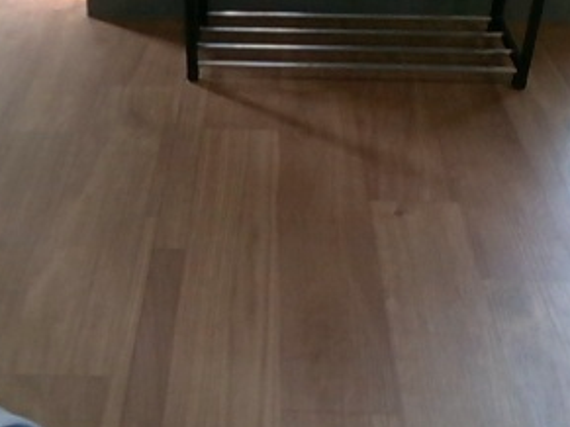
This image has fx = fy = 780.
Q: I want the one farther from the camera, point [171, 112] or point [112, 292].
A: point [171, 112]
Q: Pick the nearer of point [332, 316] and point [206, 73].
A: point [332, 316]
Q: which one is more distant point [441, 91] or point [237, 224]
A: point [441, 91]
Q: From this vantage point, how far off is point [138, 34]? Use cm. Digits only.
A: 132.5
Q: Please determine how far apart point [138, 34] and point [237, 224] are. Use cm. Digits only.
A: 55.7
